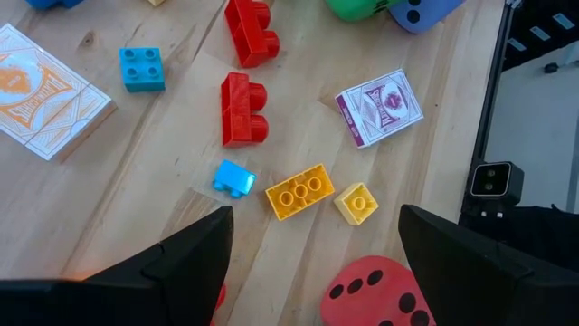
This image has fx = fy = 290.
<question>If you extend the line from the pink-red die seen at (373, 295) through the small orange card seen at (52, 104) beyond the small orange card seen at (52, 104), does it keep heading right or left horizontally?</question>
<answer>left</answer>
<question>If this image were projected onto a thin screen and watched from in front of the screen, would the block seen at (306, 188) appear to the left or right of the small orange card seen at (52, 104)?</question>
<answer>right</answer>
